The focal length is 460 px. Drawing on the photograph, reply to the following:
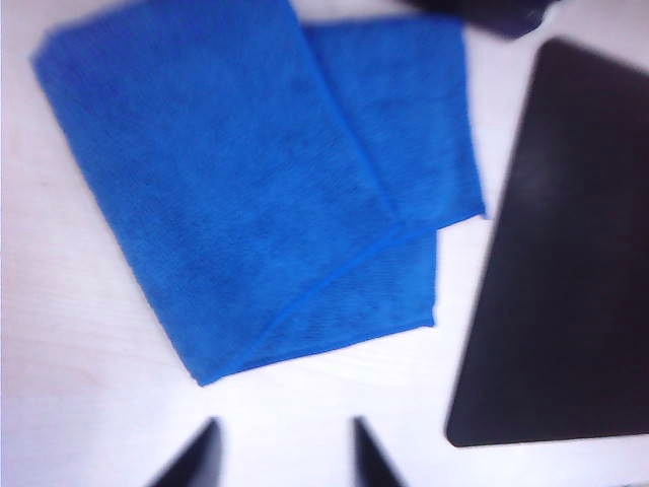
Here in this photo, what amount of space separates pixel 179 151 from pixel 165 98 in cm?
2.3

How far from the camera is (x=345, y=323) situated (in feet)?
0.871

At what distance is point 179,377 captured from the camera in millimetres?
245

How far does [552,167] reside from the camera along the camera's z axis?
306mm

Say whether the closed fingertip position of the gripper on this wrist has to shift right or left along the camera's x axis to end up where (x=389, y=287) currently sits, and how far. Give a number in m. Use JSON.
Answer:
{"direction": "right", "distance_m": 0.044}

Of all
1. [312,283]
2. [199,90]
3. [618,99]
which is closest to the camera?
[199,90]

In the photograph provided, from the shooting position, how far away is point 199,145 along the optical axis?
0.689 feet

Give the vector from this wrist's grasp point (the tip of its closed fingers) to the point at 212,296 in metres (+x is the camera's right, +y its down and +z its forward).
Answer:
(-0.049, -0.010, 0.130)

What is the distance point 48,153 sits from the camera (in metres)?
0.202

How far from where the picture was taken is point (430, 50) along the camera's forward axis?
24.5 centimetres

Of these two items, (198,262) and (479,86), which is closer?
(198,262)

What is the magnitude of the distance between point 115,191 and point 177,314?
0.210ft

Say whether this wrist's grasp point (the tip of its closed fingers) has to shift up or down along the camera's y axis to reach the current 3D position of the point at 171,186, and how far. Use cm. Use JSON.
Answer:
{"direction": "up", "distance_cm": 6.2}

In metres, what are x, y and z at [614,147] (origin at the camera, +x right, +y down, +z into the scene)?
(0.197, -0.066, 0.322)

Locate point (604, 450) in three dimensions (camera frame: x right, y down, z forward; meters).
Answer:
(0.239, 0.182, 0.402)

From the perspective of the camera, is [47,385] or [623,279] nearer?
[47,385]

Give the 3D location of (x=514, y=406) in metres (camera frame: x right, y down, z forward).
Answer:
(0.135, 0.120, 0.338)

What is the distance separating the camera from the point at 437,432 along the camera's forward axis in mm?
321

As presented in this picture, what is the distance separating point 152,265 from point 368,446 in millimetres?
158

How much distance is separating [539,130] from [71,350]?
296 millimetres

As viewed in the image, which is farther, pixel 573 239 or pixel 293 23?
pixel 573 239

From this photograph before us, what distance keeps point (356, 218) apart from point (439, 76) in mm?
89

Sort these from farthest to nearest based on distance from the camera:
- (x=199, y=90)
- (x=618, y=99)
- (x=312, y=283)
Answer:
1. (x=618, y=99)
2. (x=312, y=283)
3. (x=199, y=90)

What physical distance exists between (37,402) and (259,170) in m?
0.153

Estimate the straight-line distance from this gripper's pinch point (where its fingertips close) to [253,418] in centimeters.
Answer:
18.6

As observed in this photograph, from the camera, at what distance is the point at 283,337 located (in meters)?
0.251

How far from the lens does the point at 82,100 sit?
7.59 inches
